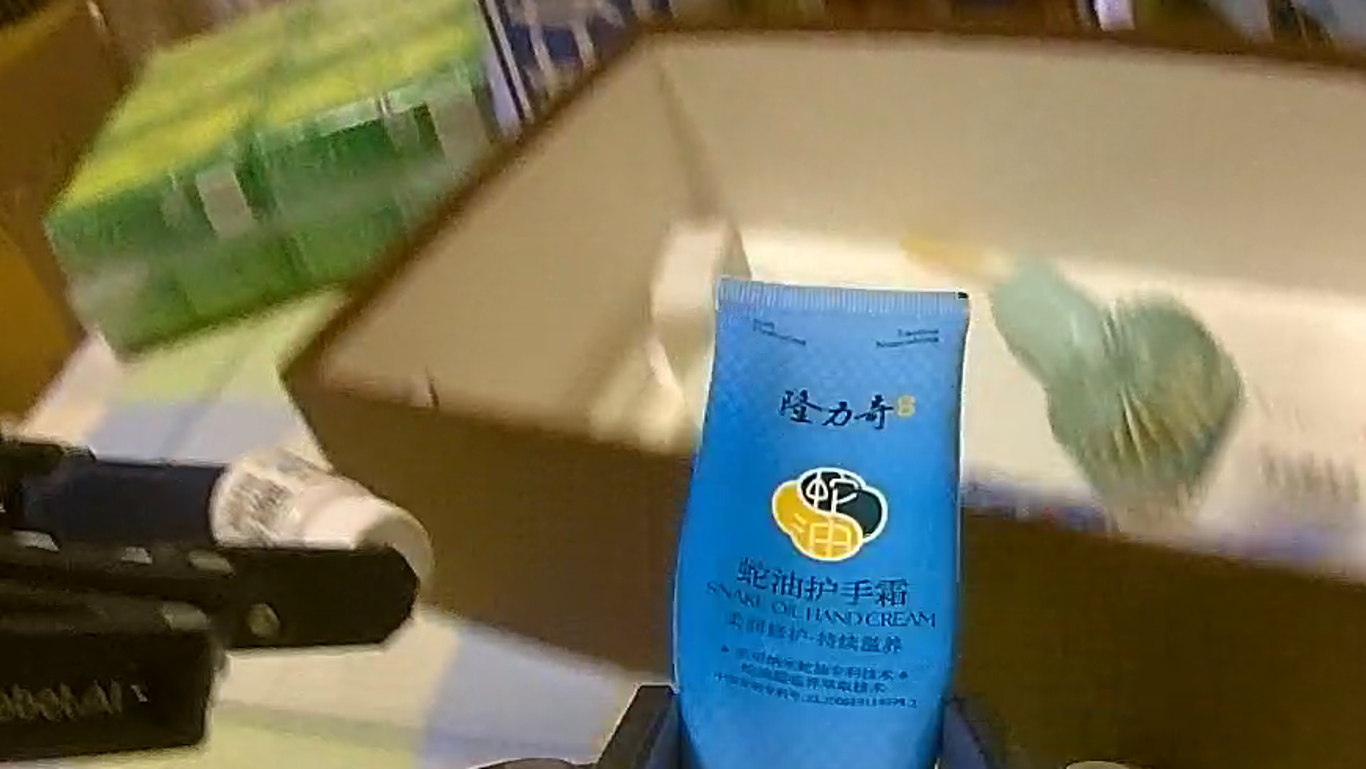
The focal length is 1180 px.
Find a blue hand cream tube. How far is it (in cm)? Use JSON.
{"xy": [819, 517], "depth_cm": 16.2}
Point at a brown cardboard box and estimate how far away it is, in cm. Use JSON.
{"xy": [1255, 680], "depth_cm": 25.3}
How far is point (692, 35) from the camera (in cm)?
48.6
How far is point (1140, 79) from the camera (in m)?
0.418
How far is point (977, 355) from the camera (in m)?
0.468
